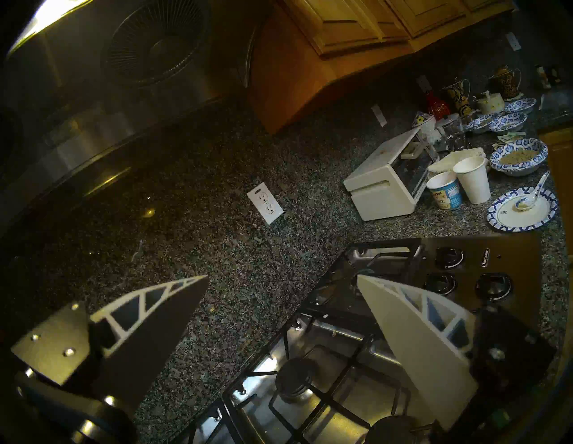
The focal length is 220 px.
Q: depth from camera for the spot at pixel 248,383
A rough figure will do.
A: 18 in.
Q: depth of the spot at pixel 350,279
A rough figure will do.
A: 23 in.
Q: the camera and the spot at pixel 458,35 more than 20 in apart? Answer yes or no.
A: Yes.
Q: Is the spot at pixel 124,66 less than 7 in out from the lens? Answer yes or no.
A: No.
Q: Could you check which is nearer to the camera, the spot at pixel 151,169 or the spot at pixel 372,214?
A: The spot at pixel 151,169.
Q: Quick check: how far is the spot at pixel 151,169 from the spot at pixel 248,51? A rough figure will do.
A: 15 in.
